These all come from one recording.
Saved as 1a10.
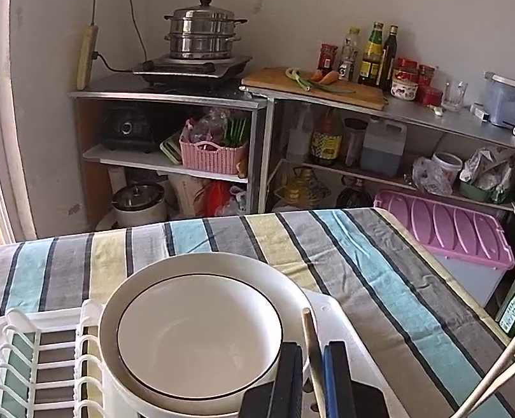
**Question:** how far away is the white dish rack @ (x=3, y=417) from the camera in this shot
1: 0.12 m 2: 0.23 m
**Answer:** 2

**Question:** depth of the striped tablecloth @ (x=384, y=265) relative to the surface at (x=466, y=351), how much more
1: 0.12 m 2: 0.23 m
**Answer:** 1

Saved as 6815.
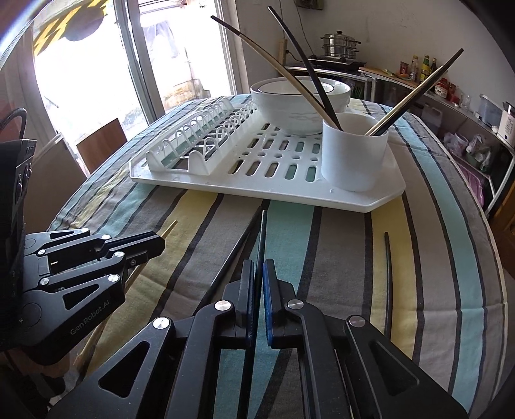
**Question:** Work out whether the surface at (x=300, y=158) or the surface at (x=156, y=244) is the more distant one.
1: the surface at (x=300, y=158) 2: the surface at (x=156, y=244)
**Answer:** 1

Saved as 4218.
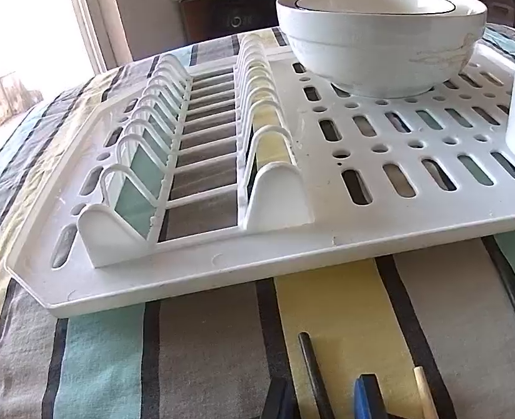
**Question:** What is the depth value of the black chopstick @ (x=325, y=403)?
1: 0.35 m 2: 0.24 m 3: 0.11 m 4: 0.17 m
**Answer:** 3

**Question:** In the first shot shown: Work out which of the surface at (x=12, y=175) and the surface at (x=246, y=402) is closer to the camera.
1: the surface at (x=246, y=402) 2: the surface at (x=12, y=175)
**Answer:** 1

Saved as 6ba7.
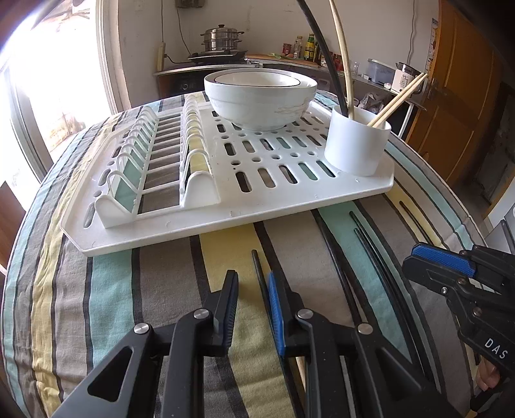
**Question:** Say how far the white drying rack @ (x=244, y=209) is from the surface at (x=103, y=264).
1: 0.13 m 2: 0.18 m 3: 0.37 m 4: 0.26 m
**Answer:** 1

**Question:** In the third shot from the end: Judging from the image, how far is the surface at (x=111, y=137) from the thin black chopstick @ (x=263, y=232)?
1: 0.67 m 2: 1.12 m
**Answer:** 2

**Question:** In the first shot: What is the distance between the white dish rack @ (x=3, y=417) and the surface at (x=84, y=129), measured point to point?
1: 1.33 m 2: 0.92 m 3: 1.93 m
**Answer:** 1

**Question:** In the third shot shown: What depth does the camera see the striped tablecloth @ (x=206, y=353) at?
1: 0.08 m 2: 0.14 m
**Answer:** 2

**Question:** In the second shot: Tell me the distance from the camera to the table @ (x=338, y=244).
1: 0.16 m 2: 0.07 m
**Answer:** 1

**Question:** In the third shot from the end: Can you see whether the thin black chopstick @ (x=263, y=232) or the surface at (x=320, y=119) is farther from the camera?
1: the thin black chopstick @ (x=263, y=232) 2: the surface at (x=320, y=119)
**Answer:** 2

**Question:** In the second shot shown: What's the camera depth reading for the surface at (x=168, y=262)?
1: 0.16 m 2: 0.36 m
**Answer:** 1

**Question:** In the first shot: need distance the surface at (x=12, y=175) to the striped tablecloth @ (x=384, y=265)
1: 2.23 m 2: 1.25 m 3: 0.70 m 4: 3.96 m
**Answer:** 2

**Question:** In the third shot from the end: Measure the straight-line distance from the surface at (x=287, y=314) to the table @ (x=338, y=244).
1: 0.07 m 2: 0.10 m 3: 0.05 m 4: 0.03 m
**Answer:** 2

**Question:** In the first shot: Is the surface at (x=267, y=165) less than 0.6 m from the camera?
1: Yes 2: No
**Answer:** 2

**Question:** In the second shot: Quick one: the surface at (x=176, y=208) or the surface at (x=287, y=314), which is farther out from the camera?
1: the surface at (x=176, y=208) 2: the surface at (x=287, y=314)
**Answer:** 1

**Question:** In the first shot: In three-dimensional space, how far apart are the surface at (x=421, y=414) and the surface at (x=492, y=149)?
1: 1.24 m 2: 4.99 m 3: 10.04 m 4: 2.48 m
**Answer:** 1

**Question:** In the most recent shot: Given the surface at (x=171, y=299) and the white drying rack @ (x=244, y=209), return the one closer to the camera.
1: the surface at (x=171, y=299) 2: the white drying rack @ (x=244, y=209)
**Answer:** 1

